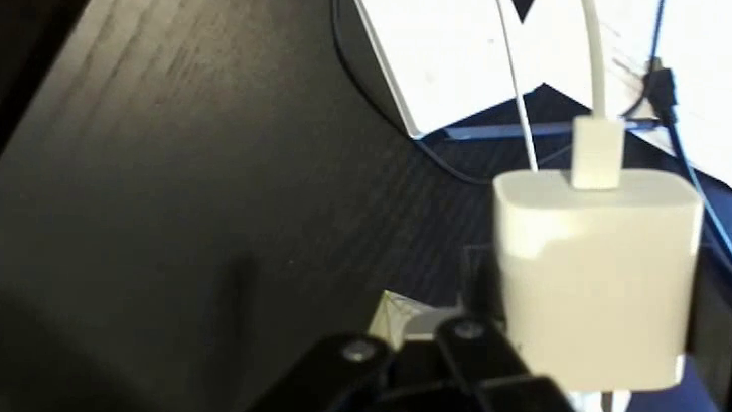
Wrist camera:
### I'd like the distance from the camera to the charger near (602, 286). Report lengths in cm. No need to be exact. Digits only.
14

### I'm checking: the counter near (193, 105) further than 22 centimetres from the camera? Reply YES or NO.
YES

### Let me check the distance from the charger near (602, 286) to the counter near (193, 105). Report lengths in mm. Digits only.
353

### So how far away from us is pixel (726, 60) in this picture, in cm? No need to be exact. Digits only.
52

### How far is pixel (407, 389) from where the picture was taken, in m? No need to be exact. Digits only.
0.12

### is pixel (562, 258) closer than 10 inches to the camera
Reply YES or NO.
YES

